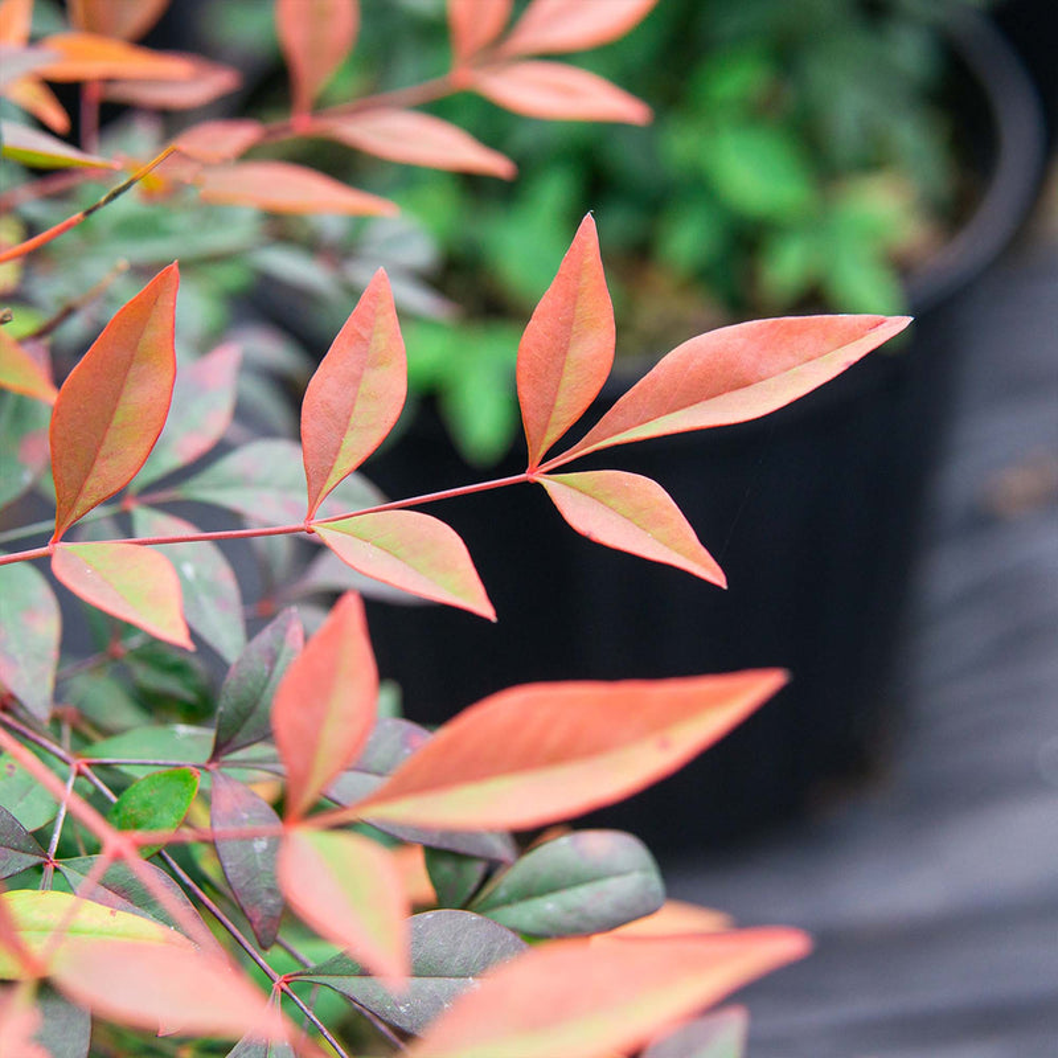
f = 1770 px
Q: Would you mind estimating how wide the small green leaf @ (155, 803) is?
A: roughly 1.0 cm
